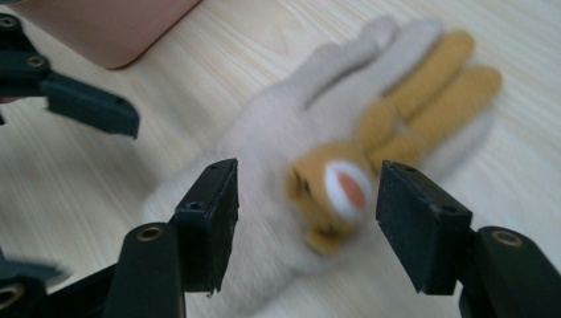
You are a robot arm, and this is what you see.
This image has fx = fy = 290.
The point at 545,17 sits 17.1 cm from the camera.
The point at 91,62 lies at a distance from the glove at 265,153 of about 19.0 cm.
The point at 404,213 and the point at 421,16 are 16.3 cm apart.
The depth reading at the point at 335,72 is 15.1 cm.
